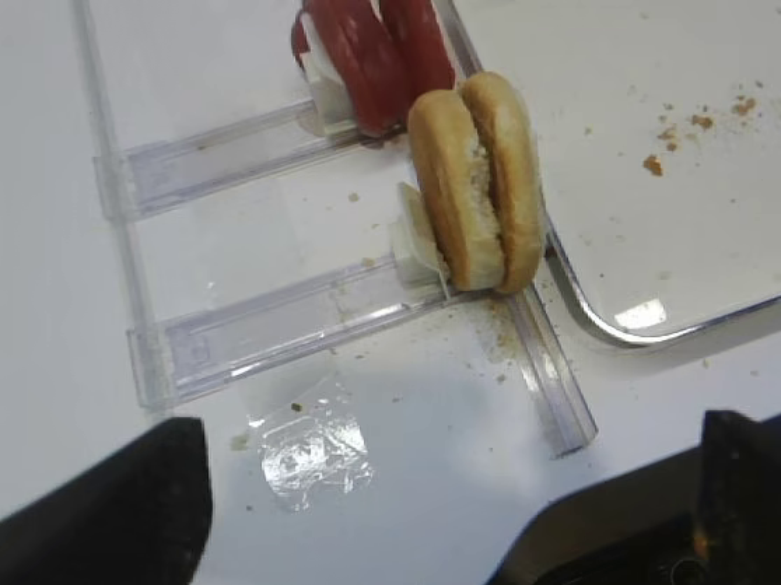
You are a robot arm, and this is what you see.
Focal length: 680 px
The tray located at (760,101) lies roughly 319 mm from the fingertips.
